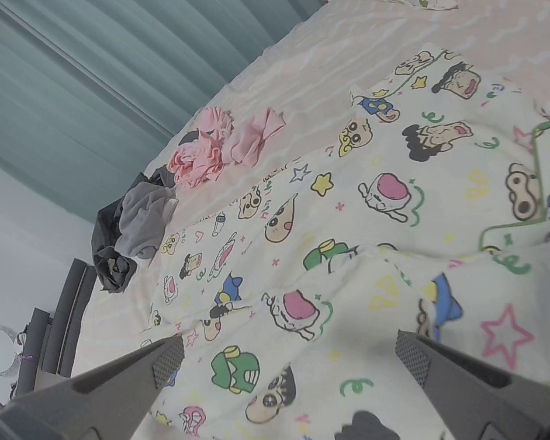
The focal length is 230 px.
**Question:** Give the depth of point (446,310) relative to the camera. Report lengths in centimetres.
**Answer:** 9.1 centimetres.

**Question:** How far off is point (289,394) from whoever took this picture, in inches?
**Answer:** 4.9 inches.

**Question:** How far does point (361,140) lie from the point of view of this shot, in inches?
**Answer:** 8.6 inches.

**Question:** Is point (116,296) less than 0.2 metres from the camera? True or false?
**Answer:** False.

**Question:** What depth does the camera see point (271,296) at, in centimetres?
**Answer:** 18.8 centimetres.

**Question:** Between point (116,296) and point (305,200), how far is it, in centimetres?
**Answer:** 66.2 centimetres.

